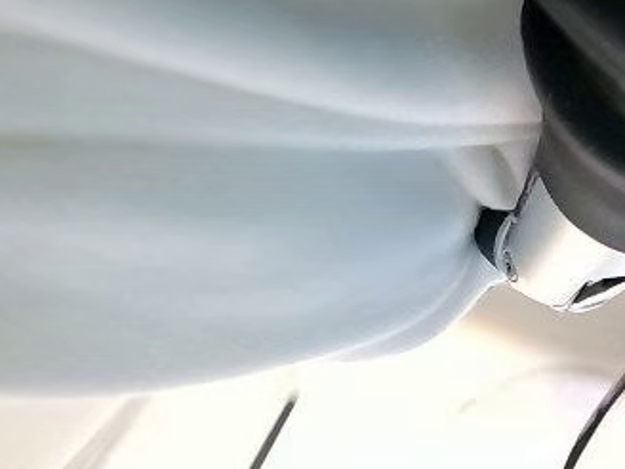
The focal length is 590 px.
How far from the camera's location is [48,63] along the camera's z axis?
0.104m

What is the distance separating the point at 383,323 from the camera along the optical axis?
105 mm

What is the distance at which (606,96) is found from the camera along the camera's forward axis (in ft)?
0.210

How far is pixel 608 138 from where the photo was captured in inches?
2.57

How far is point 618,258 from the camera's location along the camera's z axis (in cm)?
7.7

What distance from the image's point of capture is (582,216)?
7.3 centimetres

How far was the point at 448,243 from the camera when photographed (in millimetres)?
102

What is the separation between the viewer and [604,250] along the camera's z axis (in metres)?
0.076
